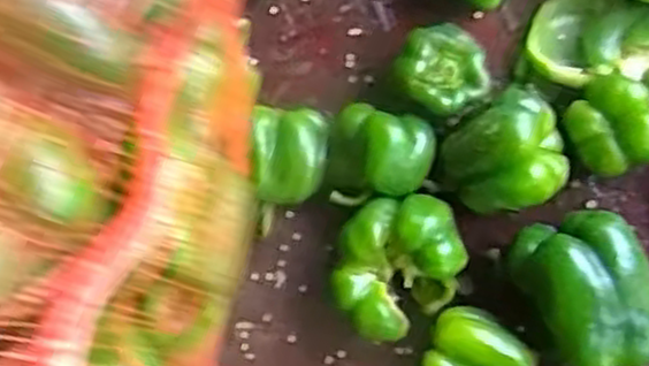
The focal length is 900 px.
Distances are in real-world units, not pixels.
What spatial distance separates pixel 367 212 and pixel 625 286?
0.556 feet

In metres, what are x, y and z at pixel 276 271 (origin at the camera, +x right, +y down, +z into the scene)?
(-0.033, 0.062, 0.644)

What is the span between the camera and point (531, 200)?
584 millimetres

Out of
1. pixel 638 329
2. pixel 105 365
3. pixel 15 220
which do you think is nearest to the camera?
pixel 15 220

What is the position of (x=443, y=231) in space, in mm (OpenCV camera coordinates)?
(78, 32, 589)

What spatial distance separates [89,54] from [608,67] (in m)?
0.432

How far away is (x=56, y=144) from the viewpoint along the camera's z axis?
0.291 meters

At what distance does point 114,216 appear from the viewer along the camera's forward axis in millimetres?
307

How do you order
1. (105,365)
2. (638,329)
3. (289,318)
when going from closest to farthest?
(105,365) → (638,329) → (289,318)

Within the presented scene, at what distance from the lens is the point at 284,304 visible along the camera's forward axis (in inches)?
25.35

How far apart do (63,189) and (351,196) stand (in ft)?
1.122

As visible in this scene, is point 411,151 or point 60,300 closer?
point 60,300

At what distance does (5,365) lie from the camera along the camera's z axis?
28.3 centimetres

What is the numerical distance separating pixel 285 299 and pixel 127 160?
0.349m

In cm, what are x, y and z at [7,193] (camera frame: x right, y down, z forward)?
(-9.6, 0.3, 28.0)

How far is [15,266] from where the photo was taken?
0.916ft

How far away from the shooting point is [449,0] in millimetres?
652

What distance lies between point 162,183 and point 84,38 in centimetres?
6.0

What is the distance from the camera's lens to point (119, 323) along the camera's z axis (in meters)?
0.313

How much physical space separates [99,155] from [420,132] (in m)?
0.331

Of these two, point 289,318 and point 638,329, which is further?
point 289,318

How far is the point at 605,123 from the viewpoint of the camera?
0.601m

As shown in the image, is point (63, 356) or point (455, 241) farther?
point (455, 241)
